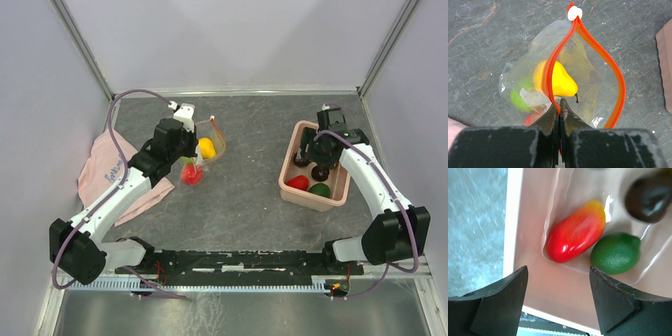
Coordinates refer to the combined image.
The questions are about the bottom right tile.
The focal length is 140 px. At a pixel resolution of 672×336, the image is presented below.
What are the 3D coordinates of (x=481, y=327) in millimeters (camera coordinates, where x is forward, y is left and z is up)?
(66, 38, -37)

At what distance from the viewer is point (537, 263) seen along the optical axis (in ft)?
0.74

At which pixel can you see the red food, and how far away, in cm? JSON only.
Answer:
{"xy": [575, 236], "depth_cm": 20.3}

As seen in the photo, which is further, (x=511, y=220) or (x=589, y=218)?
(x=589, y=218)

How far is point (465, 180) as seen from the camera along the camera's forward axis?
25.2cm

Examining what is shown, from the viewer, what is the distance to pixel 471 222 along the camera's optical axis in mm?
293

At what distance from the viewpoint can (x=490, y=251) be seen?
1.055ft

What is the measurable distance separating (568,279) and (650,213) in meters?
0.15

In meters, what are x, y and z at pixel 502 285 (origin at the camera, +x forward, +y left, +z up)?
(0.092, 0.039, -0.022)

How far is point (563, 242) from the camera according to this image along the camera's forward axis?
209mm

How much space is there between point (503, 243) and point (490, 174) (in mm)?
135

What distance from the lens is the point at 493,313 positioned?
7.2 cm

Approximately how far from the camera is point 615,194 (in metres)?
0.22

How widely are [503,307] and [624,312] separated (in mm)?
70

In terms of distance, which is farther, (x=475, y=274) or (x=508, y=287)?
(x=475, y=274)

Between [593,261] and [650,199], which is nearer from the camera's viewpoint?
[650,199]

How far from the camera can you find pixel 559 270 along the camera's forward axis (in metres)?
0.24

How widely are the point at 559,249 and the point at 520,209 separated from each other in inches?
4.35
